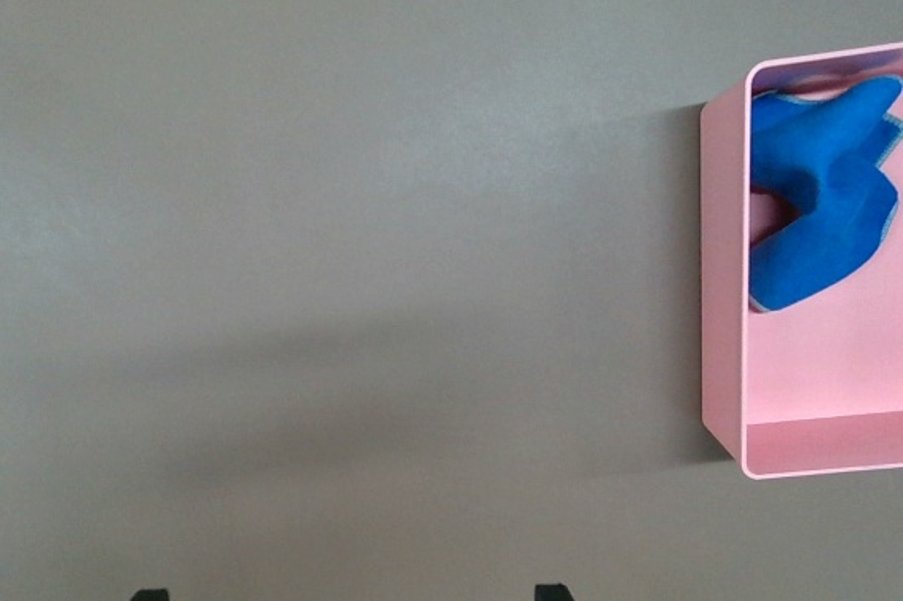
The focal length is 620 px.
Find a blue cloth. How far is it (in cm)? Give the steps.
Pixel: (819, 153)
Edges: (824, 288), (827, 100)
Size in pixels = sqrt((827 - 824)**2 + (288 - 100)**2) = 188 px
Physical size ~ 15.4 cm
Depth = focal length * physical size / size in pixels = 620 * 15.4 / 188 = 50.8 cm
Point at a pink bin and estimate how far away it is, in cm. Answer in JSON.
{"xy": [801, 380], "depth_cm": 58.6}
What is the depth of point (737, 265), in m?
0.484
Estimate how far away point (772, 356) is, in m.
0.583
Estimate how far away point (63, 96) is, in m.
0.568
